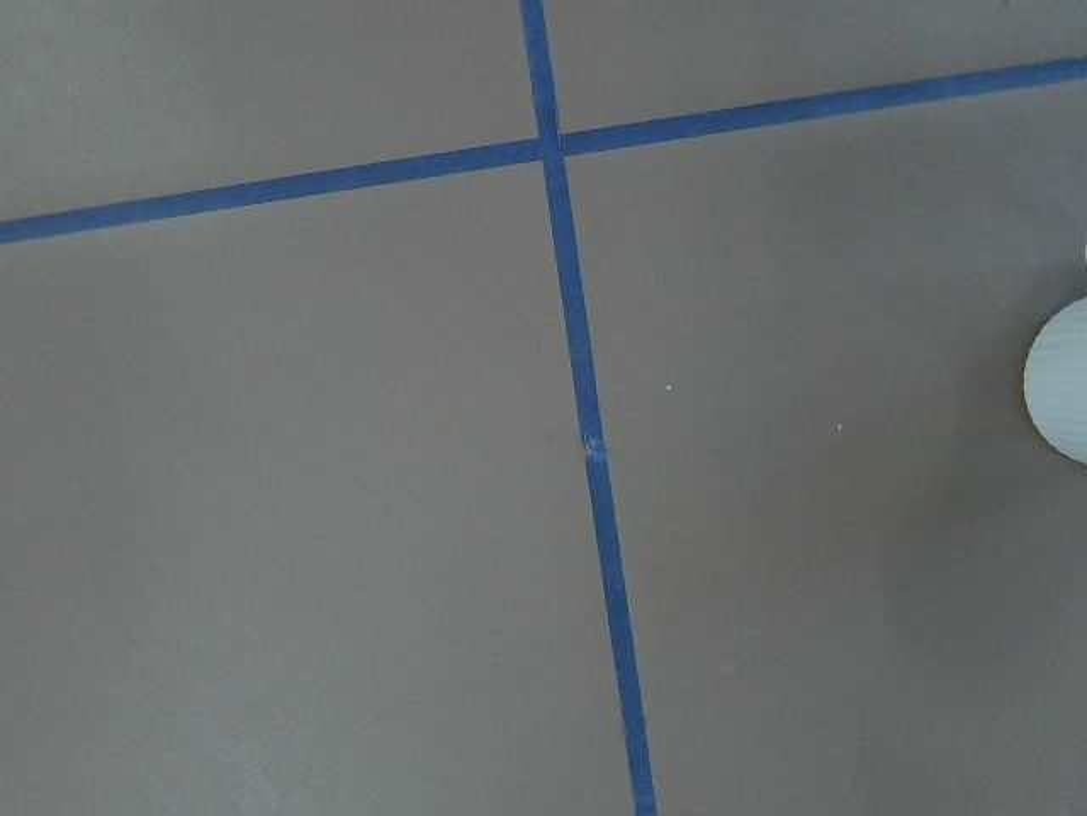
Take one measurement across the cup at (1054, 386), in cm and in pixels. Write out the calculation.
True size ≈ 5.9 cm
Edge pixels: (1054, 315), (1054, 447)
Apparent size = 447 − 315 = 132 px
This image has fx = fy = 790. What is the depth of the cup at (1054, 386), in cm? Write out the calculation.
Distance = focal length × true size / apparent size = 790 × 5.9 / 132 = 35.3 cm
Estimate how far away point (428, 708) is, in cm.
36.8
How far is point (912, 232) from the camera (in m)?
0.353
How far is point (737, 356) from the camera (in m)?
0.357
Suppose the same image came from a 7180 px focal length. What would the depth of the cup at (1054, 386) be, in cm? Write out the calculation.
Distance = focal length × true size / apparent size = 7180 × 5.9 / 132 = 320.9 cm
